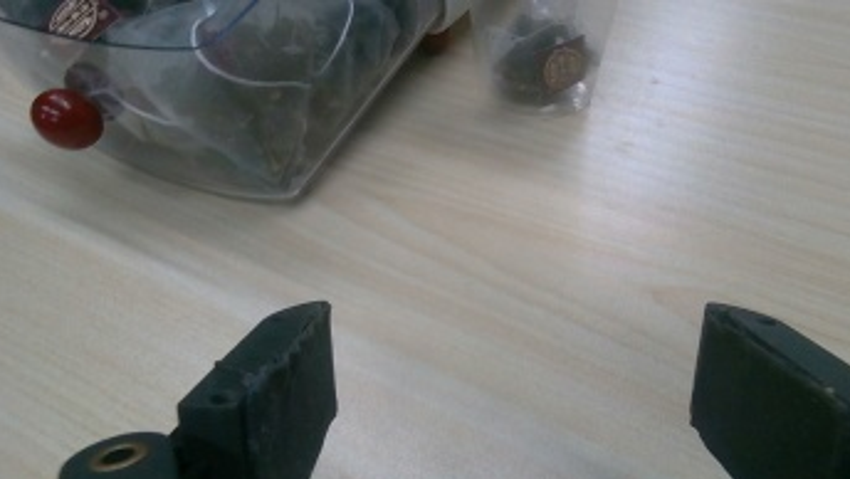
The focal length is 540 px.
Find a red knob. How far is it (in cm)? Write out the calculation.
Location: (65, 114)
Edges: (54, 143), (78, 95)
Apparent size = √((78 − 54)² + (143 − 95)²) = 54 px
Physical size ≈ 1.6 cm
Depth = focal length × physical size ÷ apparent size = 540 × 1.6 ÷ 54 = 16.0 cm
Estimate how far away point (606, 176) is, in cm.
19.2
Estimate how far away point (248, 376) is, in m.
0.069
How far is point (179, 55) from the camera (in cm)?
13.0
